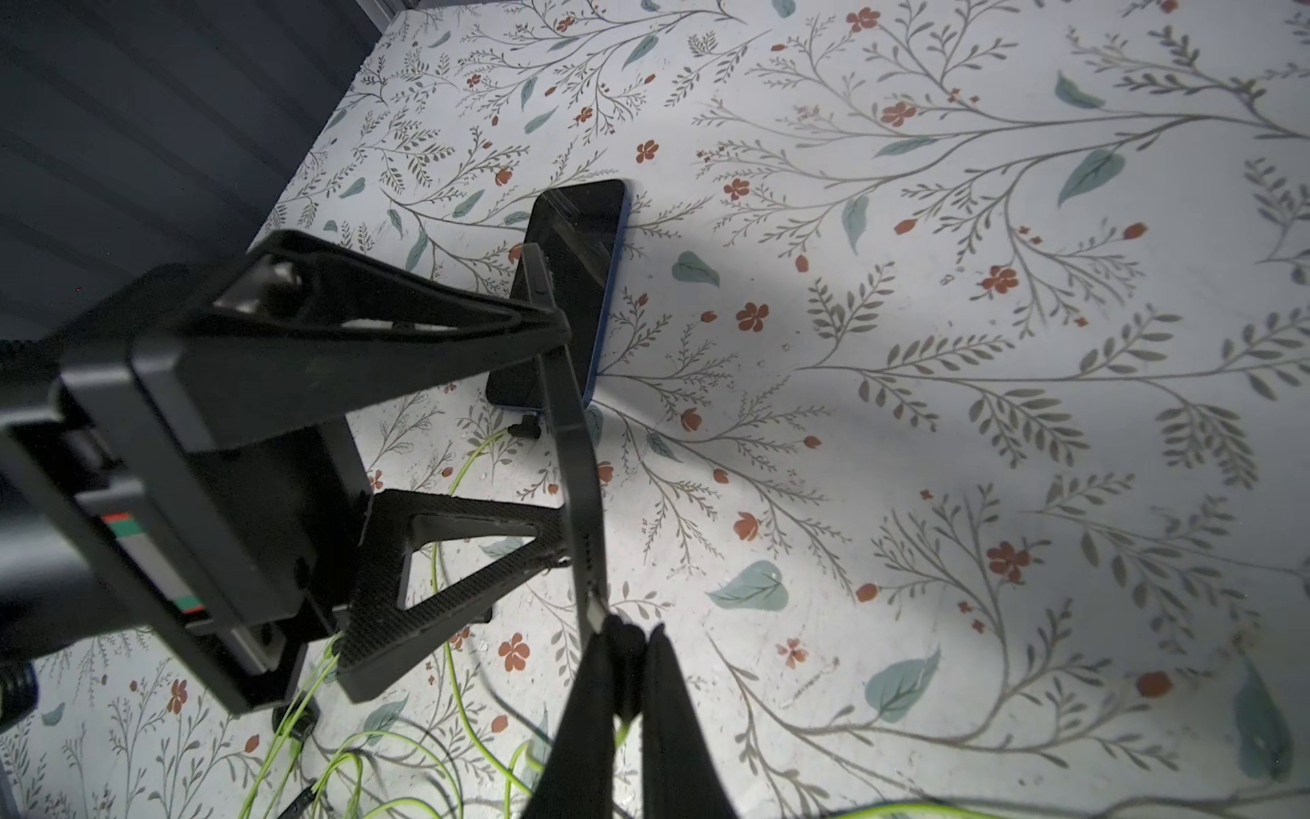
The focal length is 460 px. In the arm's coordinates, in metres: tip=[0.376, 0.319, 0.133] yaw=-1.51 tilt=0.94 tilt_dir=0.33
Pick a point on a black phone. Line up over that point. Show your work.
Black phone: pixel (580, 214)
Where the gripper would land: (637, 664)
Gap right in the image ≈ -0.074 m
Gap up in the image ≈ 0.229 m
Image right, in the arm's axes = (cos(yaw), sin(yaw)) = (cos(-1.51), sin(-1.51)) = (0.061, -0.998)
Image up, in the arm's axes = (-sin(yaw), cos(yaw)) = (0.998, 0.061)
Move = gap right * image right + gap up * image up = -0.074 * (0.061, -0.998) + 0.229 * (0.998, 0.061) = (0.224, 0.088) m
Target = tip + move = (0.376, 0.319) + (0.224, 0.088) = (0.600, 0.407) m
Length of the move = sqrt(0.224^2 + 0.088^2) = 0.241 m
Lined up already (within 0.02 m)? 0.241 >= 0.02, so no
